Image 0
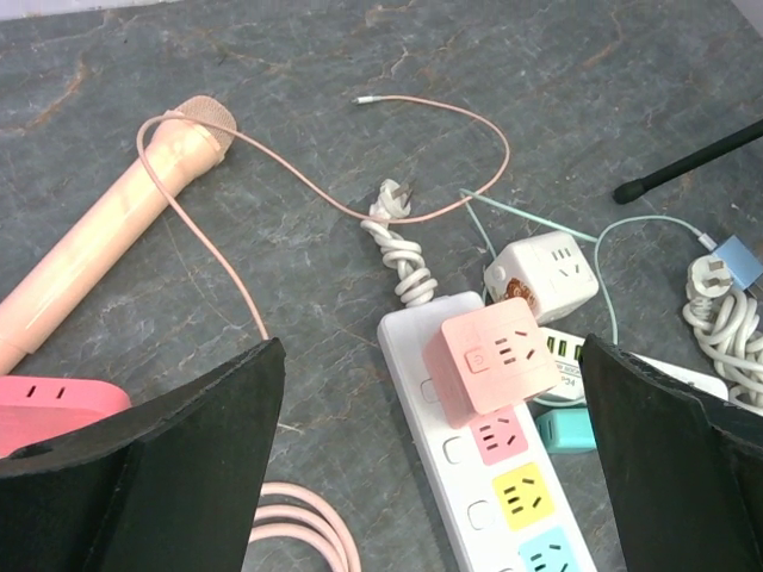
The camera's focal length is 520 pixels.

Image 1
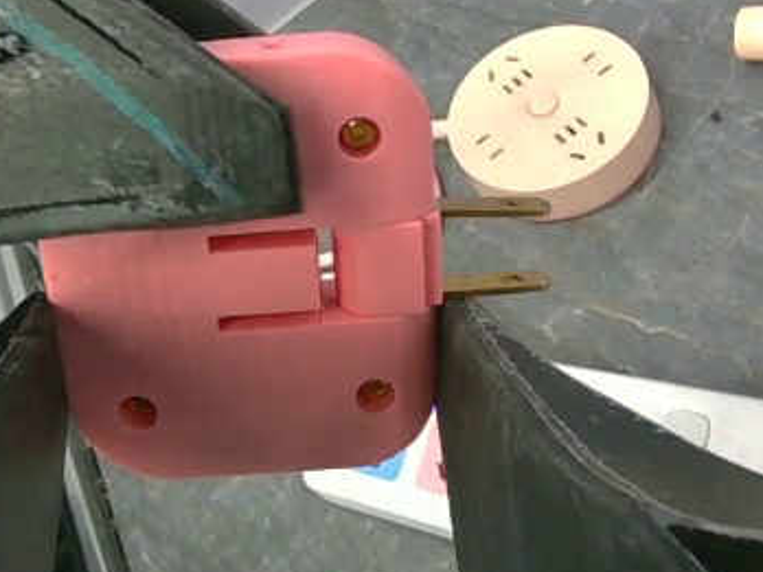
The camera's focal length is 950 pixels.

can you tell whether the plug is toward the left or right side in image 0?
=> Right
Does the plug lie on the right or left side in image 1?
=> Left
